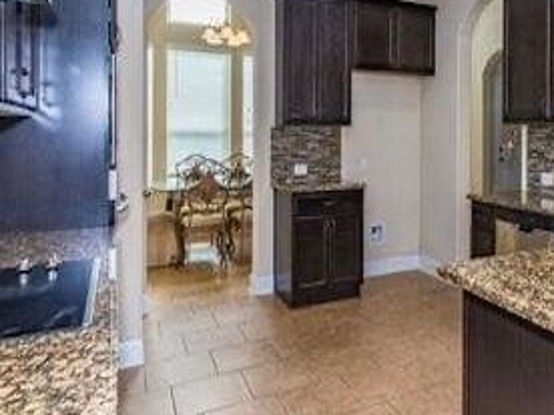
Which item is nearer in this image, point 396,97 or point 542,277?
point 542,277

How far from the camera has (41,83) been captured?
106 inches

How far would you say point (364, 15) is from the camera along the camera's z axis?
4489 millimetres

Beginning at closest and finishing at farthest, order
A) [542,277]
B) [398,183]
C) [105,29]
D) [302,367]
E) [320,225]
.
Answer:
[542,277] → [105,29] → [302,367] → [320,225] → [398,183]

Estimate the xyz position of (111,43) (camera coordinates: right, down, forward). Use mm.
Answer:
(-806, -852, 2906)

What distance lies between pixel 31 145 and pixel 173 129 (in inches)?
211

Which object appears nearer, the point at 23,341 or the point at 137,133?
the point at 23,341

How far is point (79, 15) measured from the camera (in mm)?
2818

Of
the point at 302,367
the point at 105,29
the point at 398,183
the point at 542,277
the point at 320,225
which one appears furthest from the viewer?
the point at 398,183

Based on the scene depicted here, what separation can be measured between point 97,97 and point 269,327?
198 centimetres

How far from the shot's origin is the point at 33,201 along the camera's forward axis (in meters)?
2.95

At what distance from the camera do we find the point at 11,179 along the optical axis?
2.91m

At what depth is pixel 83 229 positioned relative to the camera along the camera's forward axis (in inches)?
118

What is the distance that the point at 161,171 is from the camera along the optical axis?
809 centimetres

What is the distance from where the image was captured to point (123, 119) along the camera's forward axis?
3473mm

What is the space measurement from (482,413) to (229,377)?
1929 mm

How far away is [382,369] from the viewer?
10.8 feet

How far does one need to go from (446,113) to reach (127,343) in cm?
301

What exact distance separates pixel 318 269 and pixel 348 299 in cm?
36

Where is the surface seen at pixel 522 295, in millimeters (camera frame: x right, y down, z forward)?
(616, 226, 1307)

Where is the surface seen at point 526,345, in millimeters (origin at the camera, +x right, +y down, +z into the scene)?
(676, 377, 1430)

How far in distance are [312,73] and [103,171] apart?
80.4 inches

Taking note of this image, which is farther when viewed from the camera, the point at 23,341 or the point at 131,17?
the point at 131,17
